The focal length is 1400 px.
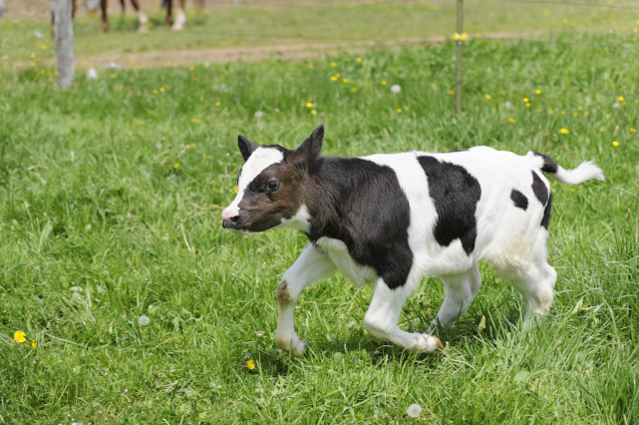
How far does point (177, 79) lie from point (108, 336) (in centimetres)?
886

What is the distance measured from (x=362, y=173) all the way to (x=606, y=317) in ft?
4.91

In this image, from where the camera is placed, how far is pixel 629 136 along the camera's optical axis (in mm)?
10508

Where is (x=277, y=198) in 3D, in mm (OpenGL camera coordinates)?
(-168, 58, -5629)

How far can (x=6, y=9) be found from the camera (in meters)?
31.7

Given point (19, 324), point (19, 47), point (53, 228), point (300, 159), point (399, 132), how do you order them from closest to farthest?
1. point (300, 159)
2. point (19, 324)
3. point (53, 228)
4. point (399, 132)
5. point (19, 47)

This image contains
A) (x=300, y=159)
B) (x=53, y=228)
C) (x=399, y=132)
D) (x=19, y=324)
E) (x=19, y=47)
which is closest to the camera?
(x=300, y=159)

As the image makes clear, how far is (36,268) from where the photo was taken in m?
8.42

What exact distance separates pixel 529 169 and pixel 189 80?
31.6 feet

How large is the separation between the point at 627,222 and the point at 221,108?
6417mm

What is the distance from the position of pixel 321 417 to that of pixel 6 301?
2761mm

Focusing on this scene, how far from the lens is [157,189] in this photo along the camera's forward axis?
10.4m

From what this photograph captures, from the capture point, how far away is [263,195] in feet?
18.4

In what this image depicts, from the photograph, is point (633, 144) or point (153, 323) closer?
point (153, 323)

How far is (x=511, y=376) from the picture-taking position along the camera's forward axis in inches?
227

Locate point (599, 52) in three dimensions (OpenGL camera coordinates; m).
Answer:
(3.15, 1.80, -15.73)

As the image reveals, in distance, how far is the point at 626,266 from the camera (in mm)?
6746

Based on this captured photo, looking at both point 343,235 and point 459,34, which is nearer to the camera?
point 343,235

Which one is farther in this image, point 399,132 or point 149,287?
point 399,132

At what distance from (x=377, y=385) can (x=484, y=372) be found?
0.47 meters

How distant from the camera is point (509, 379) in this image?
18.7ft

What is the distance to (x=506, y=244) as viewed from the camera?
630 cm

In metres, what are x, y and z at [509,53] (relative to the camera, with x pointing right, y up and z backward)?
(2.31, 1.93, -17.00)
